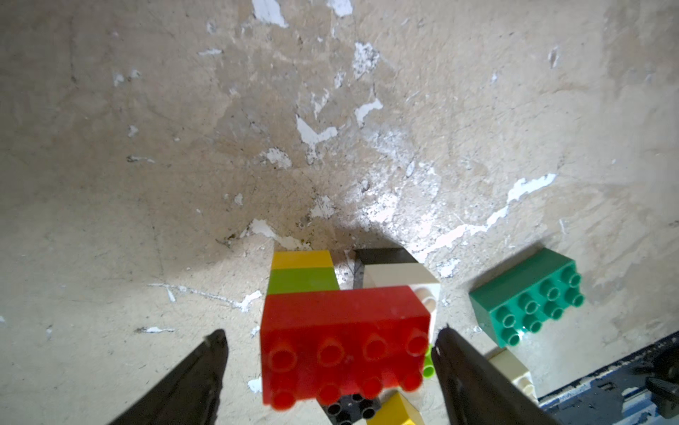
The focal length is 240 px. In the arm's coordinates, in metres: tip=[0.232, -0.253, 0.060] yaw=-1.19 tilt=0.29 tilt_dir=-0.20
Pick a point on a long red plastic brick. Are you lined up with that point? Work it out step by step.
Long red plastic brick: at (346, 324)
Going straight down, the gripper lands at: (337, 343)
Error right in the image: about 0.002 m
Error up in the image: about 0.015 m
Image right, in the arm's axes = (cos(yaw), sin(yaw)) = (cos(-1.19), sin(-1.19)) = (0.372, -0.928)
Image up, in the arm's axes = (-sin(yaw), cos(yaw)) = (0.928, 0.372)
Move = error right * image right + error up * image up = 0.002 * (0.372, -0.928) + 0.015 * (0.928, 0.372) = (0.015, 0.004) m
Target = tip + move = (0.232, -0.253) + (0.015, 0.004) = (0.247, -0.249) m
Distance to move = sqrt(0.015^2 + 0.004^2) = 0.016 m
Lined up (within 0.02 m)? 0.016 < 0.02, so yes
